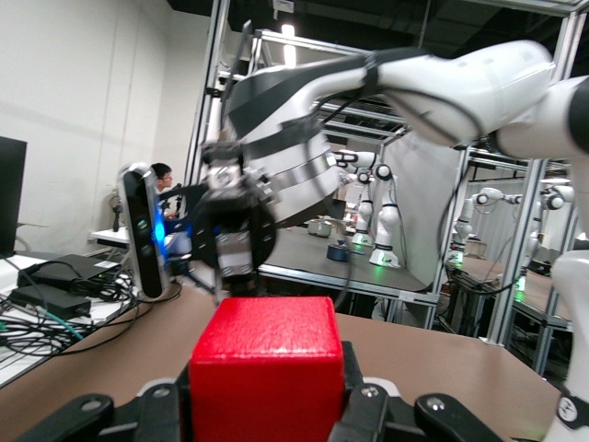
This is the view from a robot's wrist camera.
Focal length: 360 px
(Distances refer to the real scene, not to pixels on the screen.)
The Euclidean distance from point x=570, y=17 to point x=167, y=245 measures 1.517 m.
The camera sees point x=167, y=245 at a depth of 0.298 m.
The distance between the camera and point x=129, y=406 comes out to 0.114 m.
Measured in 3D, the distance from point x=152, y=314 to point x=399, y=422 is 1.027 m.
Between point x=152, y=314 and point x=380, y=258, the nearer to the camera turns out to be point x=152, y=314.
Along the camera's viewing axis, point x=570, y=17 is 1.180 m out.
Going straight from point x=380, y=258 to point x=129, y=406 covers 2.645 m.
